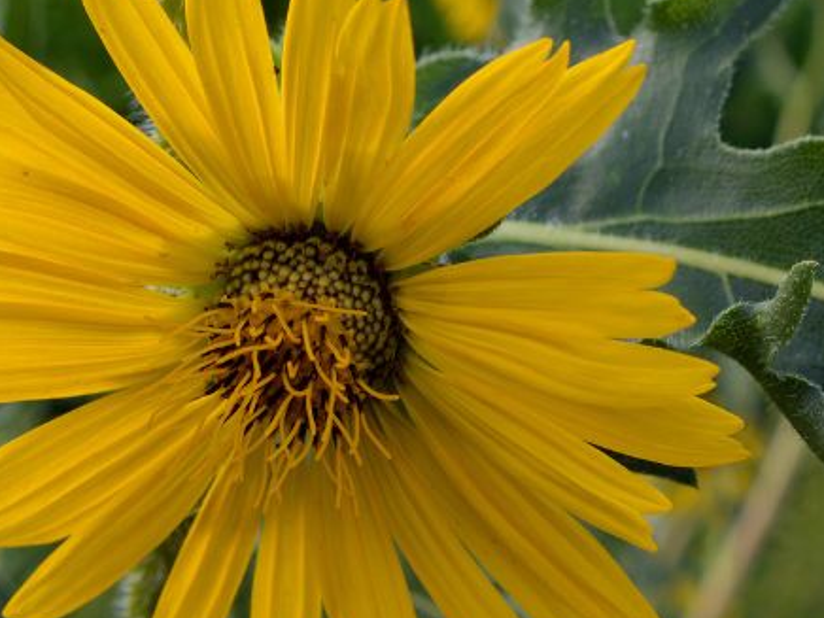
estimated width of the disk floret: 2.2 centimetres.
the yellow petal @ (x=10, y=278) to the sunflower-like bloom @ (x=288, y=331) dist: 3.4 centimetres.
